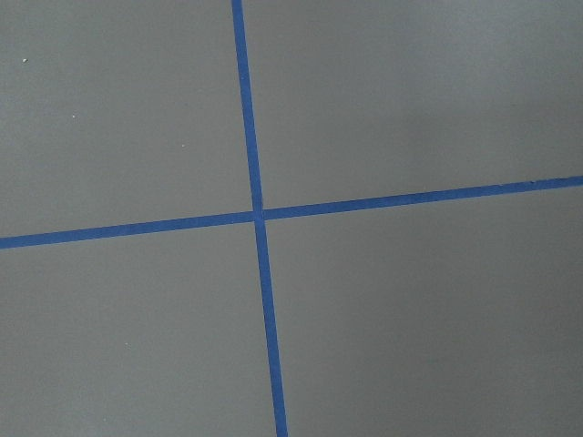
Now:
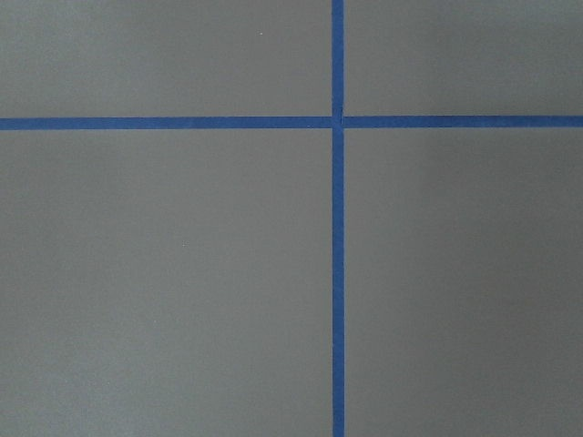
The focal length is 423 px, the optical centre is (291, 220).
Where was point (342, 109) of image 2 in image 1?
[261, 204]
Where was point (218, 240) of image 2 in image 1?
[160, 334]
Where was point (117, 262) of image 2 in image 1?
[66, 366]
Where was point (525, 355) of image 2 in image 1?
[450, 405]
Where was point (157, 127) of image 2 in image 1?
[95, 236]
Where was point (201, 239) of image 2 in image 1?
[144, 335]
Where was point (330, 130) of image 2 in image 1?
[252, 223]
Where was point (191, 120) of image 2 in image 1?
[126, 227]
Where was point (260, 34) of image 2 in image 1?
[182, 146]
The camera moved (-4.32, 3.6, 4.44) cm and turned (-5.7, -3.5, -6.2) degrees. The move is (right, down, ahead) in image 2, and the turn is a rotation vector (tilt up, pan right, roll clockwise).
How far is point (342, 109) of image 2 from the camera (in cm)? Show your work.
Same point in image 1: (261, 204)
Lens distortion: small
Corrected for the turn = (261, 204) rotated by (5.7, 3.5, 6.2) degrees = (291, 160)
Shift in x = 291 - 342 = -51 px
Pixels from centre = 291 - 291 = 0 px
Depth = (focal length * move right - pixels from centre * move ahead) / shift = (423 * (-4.32) - 0 * 4.44) / (-51) = (-1827.36 - 0) / (-51) = -1827.36 / (-51) = 35.8 cm
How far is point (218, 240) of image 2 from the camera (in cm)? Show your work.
Same point in image 1: (160, 334)
Lens distortion: small
Corrected for the turn = (160, 334) rotated by (5.7, 3.5, 6.2) degrees = (181, 276)
Shift in x = 181 - 218 = -37 px
Pixels from centre = 181 - 291 = -110 px
Depth = (focal length * move right - pixels from centre * move ahead) / shift = (423 * (-4.32) - (-110) * 4.44) / (-37) = (-1827.36 - (-488.4)) / (-37) = -1338.96 / (-37) = 36.2 cm
